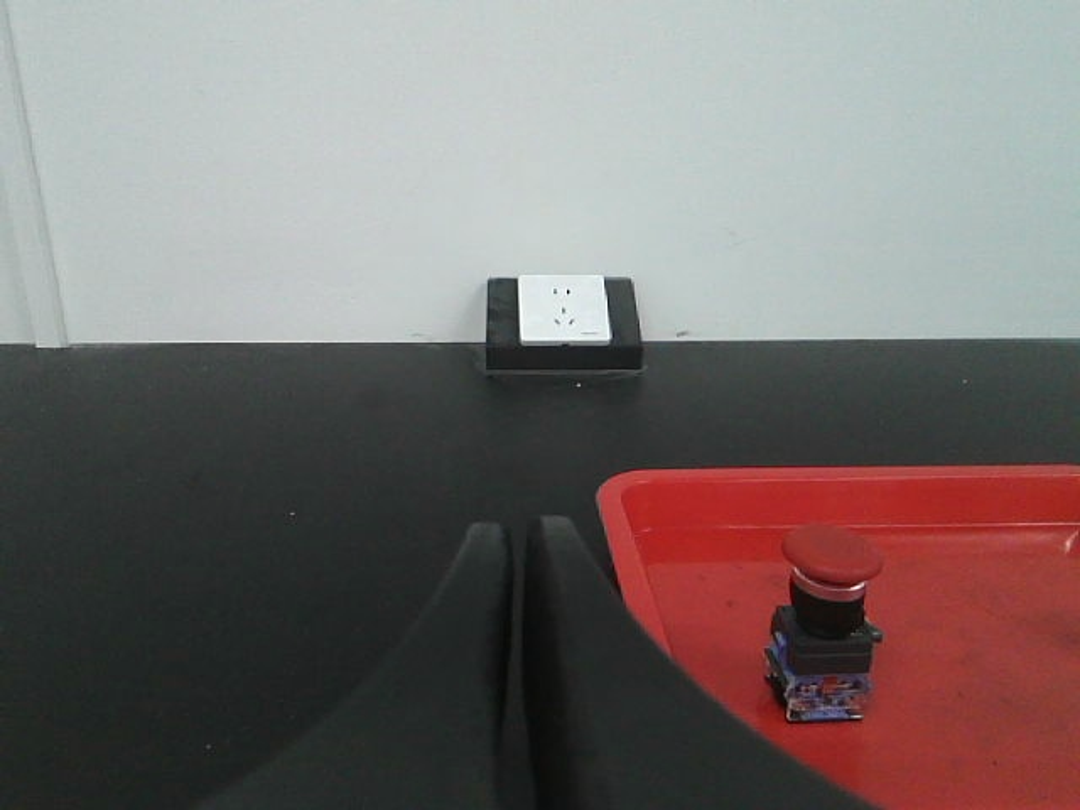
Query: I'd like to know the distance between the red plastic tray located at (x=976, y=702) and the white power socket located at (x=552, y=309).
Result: About 50.7 centimetres
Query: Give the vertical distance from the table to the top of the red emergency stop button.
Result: About 8.1 centimetres
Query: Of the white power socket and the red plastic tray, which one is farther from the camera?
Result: The white power socket
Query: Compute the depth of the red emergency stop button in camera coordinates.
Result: About 33.8 centimetres
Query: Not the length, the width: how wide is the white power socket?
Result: About 8.6 centimetres
